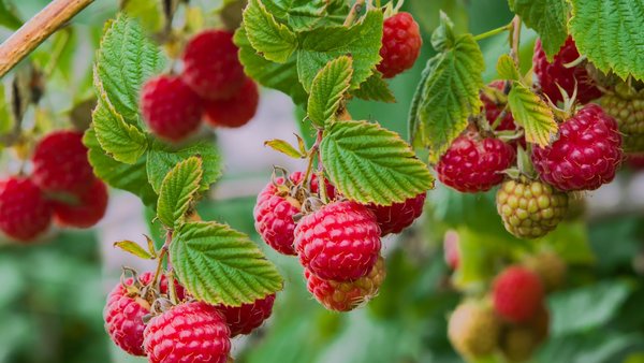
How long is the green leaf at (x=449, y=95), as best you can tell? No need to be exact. About 3 cm.
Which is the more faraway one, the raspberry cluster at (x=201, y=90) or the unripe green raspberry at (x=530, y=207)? The raspberry cluster.
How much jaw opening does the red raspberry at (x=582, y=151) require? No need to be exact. About 2 cm.
